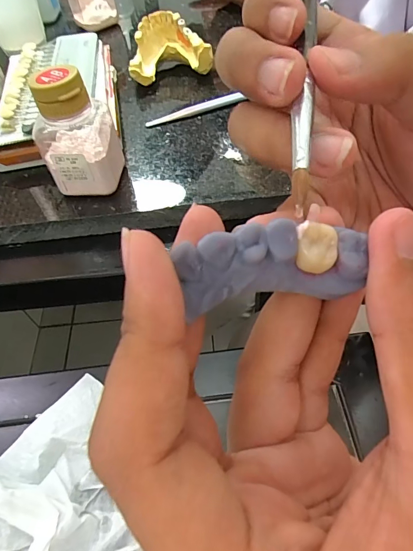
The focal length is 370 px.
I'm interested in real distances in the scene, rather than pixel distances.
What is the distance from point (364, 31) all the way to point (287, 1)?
1.46 inches

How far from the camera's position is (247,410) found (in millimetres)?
101

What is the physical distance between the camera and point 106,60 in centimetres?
33.7

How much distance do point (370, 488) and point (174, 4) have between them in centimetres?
57.4

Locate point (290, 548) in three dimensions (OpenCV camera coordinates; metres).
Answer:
(0.015, 0.050, 0.068)

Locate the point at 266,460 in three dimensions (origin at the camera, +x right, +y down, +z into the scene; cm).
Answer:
(1.5, 4.6, 9.3)

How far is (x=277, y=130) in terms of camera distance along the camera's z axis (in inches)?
4.09

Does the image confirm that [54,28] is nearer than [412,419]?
No

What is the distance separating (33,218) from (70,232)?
0.98 inches

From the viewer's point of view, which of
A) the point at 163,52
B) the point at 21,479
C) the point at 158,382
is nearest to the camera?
the point at 158,382

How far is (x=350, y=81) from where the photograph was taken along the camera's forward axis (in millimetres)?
103

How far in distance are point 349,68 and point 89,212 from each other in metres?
0.185

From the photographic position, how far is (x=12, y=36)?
1.211ft

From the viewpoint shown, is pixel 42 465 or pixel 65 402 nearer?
pixel 42 465

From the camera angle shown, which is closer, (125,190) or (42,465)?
(42,465)

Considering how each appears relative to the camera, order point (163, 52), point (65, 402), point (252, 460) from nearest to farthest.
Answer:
point (252, 460) → point (65, 402) → point (163, 52)

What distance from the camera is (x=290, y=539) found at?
69 mm

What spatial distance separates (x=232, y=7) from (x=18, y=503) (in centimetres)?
48.1

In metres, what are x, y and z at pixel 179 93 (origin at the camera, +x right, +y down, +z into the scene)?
(-0.023, -0.157, 0.323)

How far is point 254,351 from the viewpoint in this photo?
10.2 cm

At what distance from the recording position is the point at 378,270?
0.261 ft

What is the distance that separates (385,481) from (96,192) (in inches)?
8.87

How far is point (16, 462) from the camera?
0.690 ft
